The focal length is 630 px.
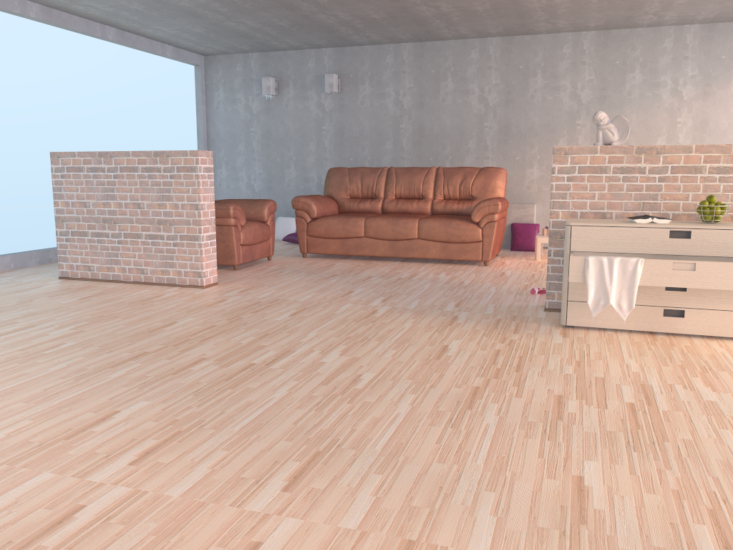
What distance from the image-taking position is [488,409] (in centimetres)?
241

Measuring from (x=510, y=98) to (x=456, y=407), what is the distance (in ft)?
19.2

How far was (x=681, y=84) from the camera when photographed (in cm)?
692

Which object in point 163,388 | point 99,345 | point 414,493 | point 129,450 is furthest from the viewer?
point 99,345

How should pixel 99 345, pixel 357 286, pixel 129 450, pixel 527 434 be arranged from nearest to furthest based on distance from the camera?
1. pixel 129 450
2. pixel 527 434
3. pixel 99 345
4. pixel 357 286

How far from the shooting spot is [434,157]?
789cm

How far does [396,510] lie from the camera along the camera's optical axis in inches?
66.4

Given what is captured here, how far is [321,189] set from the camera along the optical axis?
8425mm

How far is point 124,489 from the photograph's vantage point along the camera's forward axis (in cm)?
180

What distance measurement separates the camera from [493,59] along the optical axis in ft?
24.6

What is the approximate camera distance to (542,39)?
7.29 m

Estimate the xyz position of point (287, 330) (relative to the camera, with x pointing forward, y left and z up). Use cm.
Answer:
(362, 45, -32)

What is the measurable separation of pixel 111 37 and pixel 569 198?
548cm

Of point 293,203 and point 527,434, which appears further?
point 293,203

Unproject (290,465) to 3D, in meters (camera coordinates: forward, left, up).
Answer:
(1.94, 0.23, -0.58)

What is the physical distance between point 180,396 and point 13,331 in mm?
1643

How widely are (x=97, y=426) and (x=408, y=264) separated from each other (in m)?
4.30

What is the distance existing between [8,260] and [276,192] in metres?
3.61

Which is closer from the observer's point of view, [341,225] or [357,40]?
[341,225]

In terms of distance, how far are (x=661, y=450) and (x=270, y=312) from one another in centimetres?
259

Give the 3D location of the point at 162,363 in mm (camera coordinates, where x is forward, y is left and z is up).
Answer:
(2988, 962, -416)

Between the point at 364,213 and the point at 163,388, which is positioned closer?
the point at 163,388

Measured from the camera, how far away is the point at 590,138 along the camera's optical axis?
729 cm
